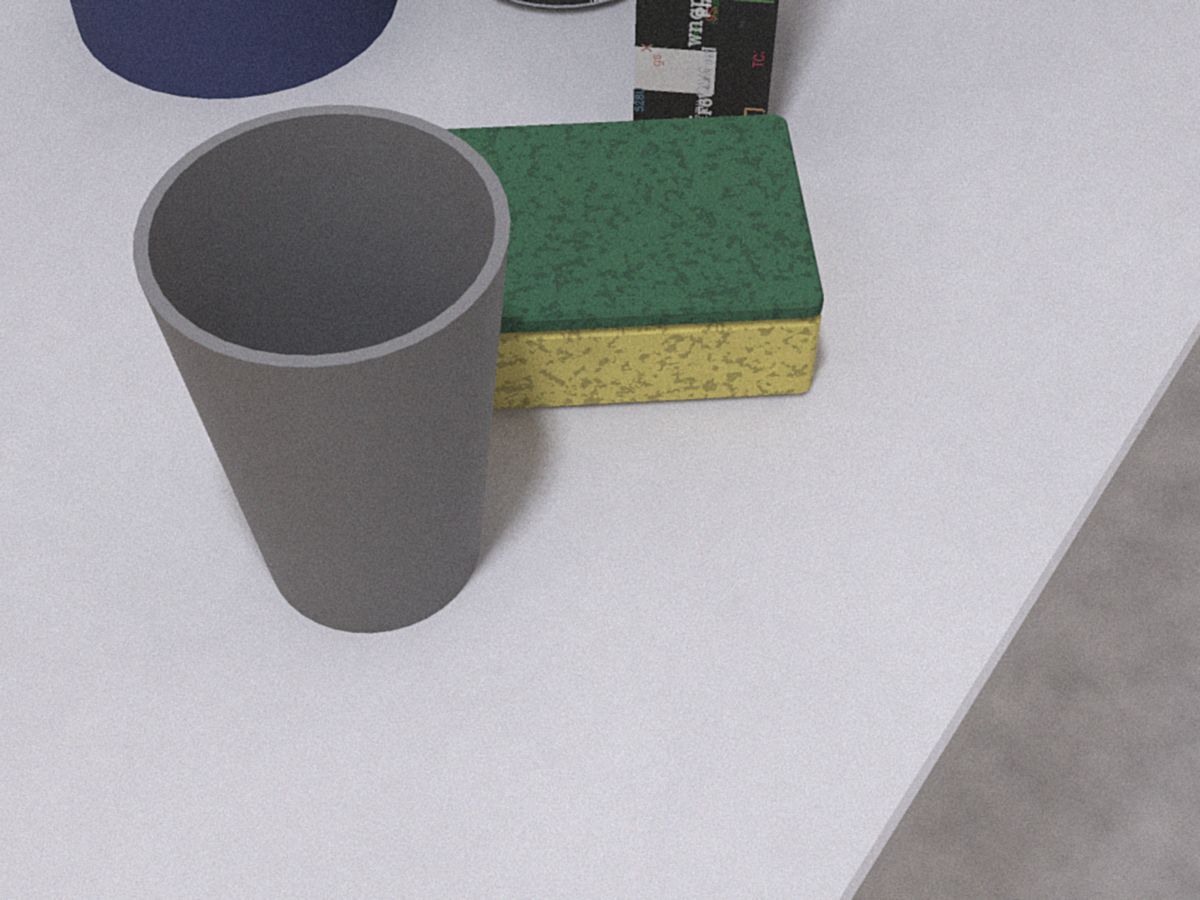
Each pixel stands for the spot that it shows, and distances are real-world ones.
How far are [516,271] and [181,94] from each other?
16.1 centimetres

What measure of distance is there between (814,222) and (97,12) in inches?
9.04

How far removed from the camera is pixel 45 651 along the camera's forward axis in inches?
16.48

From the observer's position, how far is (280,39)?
535mm

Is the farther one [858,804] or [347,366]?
[858,804]

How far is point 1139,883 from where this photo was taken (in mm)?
1365

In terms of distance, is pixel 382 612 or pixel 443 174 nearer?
pixel 443 174

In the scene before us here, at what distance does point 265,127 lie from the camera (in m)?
0.374

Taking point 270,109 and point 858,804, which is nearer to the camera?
point 858,804

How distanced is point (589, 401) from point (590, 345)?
0.87 inches

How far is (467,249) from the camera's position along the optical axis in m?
0.383

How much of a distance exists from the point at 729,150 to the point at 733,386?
6.7 cm

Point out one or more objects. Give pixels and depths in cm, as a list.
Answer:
- sponge [652,261]: 45.1 cm

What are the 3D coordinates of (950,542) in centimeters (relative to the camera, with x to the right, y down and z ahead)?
(8.9, 2.3, 44.0)

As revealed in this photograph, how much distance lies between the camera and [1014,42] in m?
0.567

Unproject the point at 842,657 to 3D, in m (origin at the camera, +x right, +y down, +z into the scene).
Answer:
(0.058, 0.050, 0.419)

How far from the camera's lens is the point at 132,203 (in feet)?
1.696

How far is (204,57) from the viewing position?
0.534 meters
